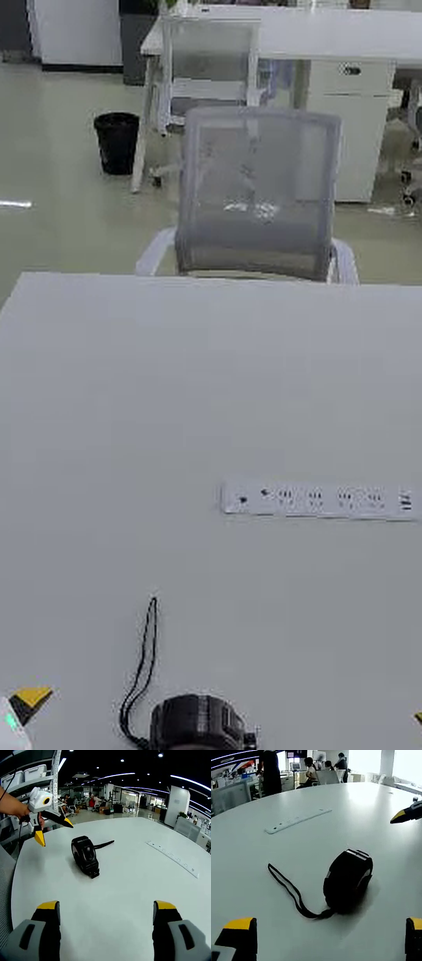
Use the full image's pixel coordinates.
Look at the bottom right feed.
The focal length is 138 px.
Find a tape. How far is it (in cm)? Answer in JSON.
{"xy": [349, 879], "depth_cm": 17.4}
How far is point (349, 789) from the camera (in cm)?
108.8
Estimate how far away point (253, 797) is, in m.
2.619
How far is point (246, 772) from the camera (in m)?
4.124
